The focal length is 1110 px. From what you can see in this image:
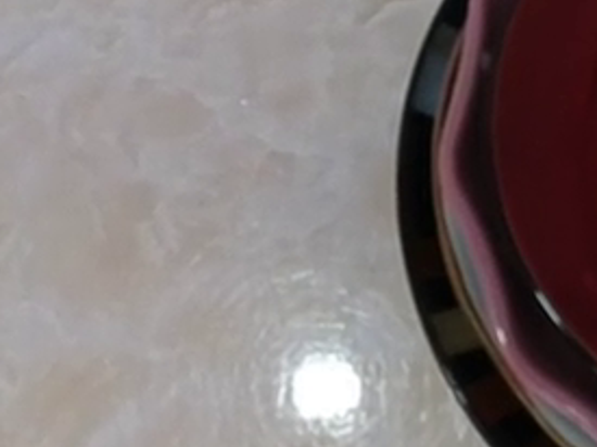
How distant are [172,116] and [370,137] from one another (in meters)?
0.067

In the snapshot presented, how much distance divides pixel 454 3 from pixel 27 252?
16.1cm

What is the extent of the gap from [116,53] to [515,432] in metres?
0.192

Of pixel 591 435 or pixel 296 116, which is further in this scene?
pixel 296 116

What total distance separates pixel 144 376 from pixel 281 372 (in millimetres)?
43

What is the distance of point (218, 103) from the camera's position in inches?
14.02

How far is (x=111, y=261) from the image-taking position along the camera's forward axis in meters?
0.349

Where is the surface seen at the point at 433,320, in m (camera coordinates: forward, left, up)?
(0.275, -0.033, -0.024)

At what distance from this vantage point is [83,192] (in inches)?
14.16

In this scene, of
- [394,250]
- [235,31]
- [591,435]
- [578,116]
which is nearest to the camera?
[591,435]

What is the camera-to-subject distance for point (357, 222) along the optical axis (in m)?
0.332

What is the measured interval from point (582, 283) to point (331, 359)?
9.7cm

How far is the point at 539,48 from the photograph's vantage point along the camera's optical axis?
265mm

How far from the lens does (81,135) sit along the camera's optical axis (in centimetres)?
36.6

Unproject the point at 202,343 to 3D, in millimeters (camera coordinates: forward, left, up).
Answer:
(333, 29, -36)

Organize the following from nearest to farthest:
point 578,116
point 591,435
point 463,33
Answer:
point 591,435
point 578,116
point 463,33

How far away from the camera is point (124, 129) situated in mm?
363

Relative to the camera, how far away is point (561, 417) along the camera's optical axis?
242 mm

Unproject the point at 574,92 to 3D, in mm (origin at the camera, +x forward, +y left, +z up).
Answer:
(263, -66, 31)

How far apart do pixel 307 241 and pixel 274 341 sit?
0.032 meters

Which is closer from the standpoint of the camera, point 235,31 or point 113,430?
point 113,430

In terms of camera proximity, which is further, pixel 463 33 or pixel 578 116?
pixel 463 33

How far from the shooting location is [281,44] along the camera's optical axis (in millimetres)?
356
